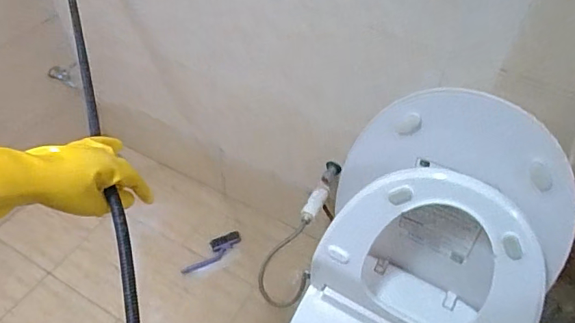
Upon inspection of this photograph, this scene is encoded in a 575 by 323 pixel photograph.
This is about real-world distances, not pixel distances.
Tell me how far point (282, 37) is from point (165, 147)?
0.729 metres

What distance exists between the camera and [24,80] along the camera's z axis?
5.005ft

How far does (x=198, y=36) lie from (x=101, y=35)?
328mm

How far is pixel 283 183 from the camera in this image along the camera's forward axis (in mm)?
1543

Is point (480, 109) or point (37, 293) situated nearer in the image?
point (480, 109)

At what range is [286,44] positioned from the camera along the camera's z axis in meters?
1.198

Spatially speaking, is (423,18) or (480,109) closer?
(480,109)

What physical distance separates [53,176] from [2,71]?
50.95 inches

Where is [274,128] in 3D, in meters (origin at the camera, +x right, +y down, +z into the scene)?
(-0.043, -0.106, 1.453)

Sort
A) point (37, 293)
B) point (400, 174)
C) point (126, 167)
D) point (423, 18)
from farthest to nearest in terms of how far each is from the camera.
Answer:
point (37, 293) → point (423, 18) → point (400, 174) → point (126, 167)

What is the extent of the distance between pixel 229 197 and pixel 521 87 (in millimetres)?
1097

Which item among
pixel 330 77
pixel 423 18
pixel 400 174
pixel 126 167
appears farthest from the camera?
pixel 330 77

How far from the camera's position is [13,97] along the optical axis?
60.07 inches

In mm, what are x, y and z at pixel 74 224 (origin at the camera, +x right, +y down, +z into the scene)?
(-775, 231, 1628)

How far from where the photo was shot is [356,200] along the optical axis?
0.750 m

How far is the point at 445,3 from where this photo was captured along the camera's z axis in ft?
2.985

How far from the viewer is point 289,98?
4.339 feet

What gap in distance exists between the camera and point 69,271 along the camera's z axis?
1.497 m

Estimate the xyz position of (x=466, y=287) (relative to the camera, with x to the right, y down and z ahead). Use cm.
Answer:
(35.4, 25.0, 88.4)

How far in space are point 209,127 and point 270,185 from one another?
0.967 ft

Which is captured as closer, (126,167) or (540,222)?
(126,167)

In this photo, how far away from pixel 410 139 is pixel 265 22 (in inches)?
24.23

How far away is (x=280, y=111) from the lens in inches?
54.44
